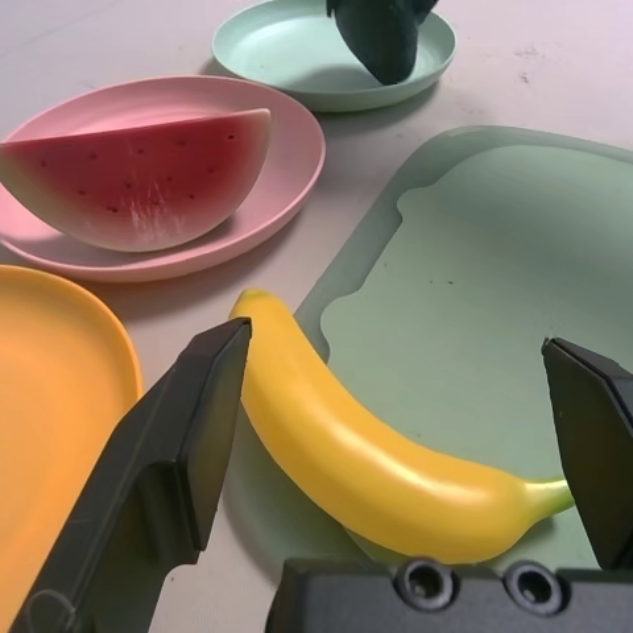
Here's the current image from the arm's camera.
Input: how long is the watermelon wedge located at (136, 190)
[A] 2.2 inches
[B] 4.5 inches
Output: B
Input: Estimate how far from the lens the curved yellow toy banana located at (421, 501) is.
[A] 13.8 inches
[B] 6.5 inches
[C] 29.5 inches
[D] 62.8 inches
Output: B
